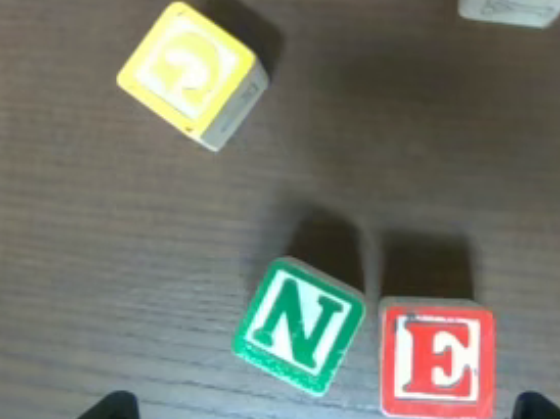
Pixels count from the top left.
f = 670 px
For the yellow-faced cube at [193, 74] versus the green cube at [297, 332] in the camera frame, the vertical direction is up.
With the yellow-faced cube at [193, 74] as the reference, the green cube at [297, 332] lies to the right in the picture.
